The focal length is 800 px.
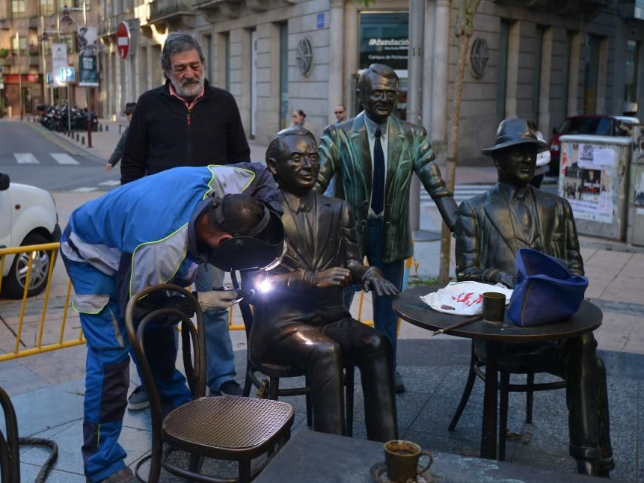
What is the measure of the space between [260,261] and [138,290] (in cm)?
47

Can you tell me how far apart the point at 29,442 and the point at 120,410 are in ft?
3.29

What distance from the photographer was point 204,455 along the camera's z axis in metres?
2.79

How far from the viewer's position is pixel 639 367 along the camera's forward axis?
5.40 meters

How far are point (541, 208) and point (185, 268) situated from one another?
1.80 meters

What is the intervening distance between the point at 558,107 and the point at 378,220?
75.2 feet

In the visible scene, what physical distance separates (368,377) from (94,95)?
58745 millimetres

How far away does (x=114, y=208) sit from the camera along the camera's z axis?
10.4 feet

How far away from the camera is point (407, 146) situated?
15.1 ft

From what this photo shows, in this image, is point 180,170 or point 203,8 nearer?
point 180,170

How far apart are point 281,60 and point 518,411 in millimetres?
22482

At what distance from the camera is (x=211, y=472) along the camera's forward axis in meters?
3.79

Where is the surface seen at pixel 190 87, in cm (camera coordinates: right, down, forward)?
(-73, -86, 445)

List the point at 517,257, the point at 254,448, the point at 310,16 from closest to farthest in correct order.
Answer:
the point at 254,448 → the point at 517,257 → the point at 310,16

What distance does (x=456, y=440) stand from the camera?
13.8 ft

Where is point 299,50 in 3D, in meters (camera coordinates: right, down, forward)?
(-0.65, -5.56, 23.29)

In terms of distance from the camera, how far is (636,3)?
30.4m

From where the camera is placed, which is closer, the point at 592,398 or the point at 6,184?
the point at 592,398

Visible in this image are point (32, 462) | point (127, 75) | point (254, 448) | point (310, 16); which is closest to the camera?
point (254, 448)

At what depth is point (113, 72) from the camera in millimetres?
50284

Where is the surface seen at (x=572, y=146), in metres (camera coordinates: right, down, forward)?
(3.48, -1.32, 11.15)

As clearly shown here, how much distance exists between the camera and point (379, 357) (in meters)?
3.59
